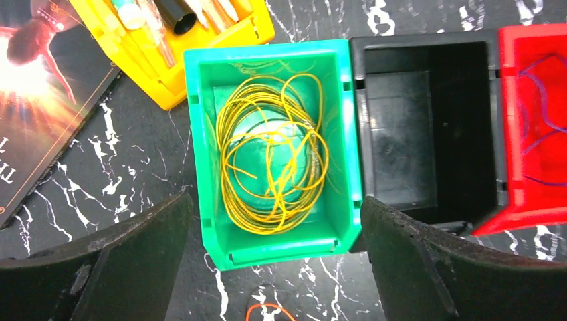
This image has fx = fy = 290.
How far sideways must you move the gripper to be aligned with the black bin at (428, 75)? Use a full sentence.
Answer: Centering the tool tip on the black bin at (428, 75) calls for a sideways translation of 15.7cm right.
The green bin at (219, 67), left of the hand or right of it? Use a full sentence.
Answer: For alignment with the green bin at (219, 67), the direction of travel is left.
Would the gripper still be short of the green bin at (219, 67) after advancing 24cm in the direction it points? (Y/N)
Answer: N
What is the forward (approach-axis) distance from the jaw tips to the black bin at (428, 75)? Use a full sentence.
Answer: Ignoring sideways offset, the black bin at (428, 75) is ahead of the fingertips along the gripper's axis by 17.7cm.
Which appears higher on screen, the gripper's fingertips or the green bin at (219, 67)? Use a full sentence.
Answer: In the image, the green bin at (219, 67) appears higher than the gripper's fingertips.
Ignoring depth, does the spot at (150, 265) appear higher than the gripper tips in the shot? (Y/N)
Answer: N.
